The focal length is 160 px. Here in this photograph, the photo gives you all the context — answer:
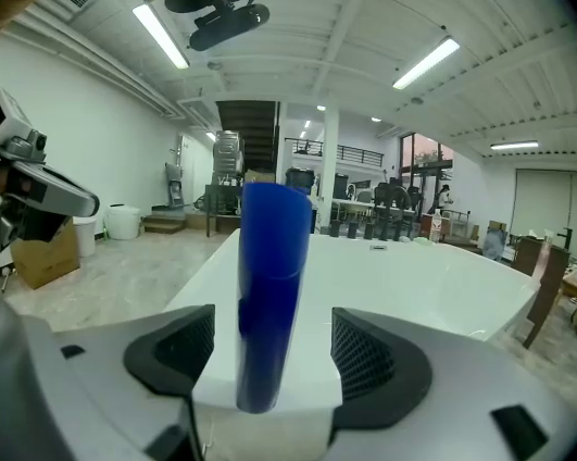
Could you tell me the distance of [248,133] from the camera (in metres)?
3.602

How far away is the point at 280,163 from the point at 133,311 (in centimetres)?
309.6

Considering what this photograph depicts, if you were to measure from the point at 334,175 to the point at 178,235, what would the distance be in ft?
9.570

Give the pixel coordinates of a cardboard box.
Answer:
(46,253)

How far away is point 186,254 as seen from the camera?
172.9cm

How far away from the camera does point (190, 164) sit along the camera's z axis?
444.2 cm

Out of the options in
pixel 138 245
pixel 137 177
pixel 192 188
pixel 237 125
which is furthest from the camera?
pixel 192 188

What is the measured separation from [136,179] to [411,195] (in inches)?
241.03

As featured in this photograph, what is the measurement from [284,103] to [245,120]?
1029 millimetres

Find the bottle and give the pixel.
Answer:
(272,284)

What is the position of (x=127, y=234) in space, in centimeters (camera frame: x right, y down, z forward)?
(-244.2, 6.1, 183.1)

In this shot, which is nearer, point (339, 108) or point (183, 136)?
point (339, 108)

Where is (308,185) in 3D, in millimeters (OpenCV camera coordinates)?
(391, -886, 3170)

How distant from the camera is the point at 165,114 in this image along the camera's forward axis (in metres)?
2.623

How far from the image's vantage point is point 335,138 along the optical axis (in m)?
2.750

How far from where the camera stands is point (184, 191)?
168.45 inches

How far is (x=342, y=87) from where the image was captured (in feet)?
7.705

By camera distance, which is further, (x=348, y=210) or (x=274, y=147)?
(x=274, y=147)

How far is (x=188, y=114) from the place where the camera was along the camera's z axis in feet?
9.676
